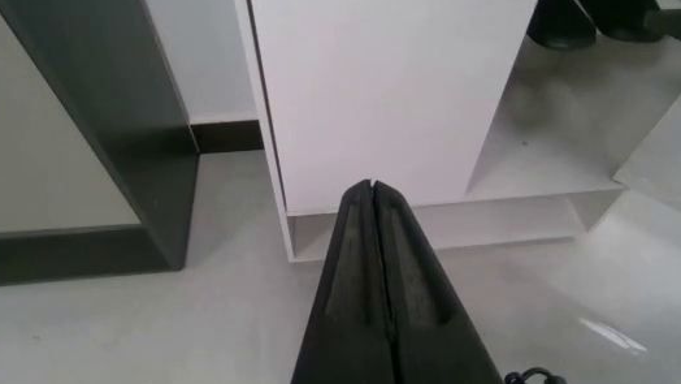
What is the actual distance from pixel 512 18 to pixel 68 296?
1.873 feet

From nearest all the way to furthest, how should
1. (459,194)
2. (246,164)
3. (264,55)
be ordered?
(264,55) < (459,194) < (246,164)

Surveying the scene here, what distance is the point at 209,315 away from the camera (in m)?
0.51

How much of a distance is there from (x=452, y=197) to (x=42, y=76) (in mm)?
394

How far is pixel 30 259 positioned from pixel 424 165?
0.49 metres

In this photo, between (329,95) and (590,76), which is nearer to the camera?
(329,95)

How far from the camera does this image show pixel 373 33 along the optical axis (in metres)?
0.31

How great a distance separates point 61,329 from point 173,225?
0.18 m

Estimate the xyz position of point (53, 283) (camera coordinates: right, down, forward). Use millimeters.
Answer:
(-366, 116, 532)

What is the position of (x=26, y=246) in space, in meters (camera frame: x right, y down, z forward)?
(-0.400, 0.069, 0.532)

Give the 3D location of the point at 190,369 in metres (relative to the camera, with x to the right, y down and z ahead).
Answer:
(-0.172, 0.203, 0.476)

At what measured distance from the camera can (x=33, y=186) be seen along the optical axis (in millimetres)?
396

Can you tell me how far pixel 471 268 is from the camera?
0.56 meters

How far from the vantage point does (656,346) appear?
0.50 m

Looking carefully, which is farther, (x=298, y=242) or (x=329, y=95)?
(x=298, y=242)

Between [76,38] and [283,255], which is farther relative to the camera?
[283,255]

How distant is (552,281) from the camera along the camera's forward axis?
55.3 centimetres

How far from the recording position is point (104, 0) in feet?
1.31

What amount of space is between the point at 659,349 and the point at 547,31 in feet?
1.34

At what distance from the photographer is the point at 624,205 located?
0.63 m

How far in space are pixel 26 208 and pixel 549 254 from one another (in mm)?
622

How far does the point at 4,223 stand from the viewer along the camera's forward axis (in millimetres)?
433

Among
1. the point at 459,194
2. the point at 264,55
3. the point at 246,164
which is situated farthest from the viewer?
the point at 246,164
